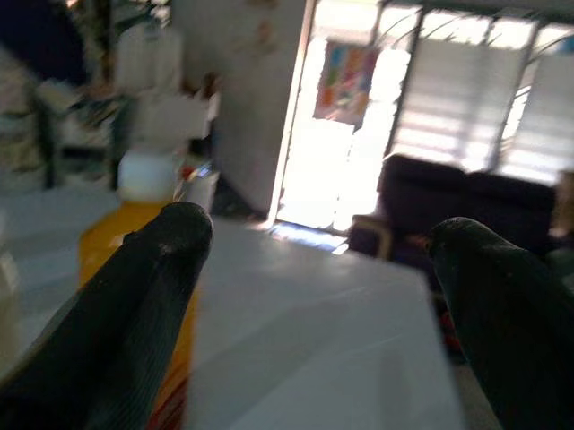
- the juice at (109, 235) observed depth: 16.1 cm
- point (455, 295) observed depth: 8.6 cm
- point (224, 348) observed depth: 35.7 cm
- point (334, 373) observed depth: 35.5 cm
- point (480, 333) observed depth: 7.6 cm
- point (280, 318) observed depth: 42.9 cm
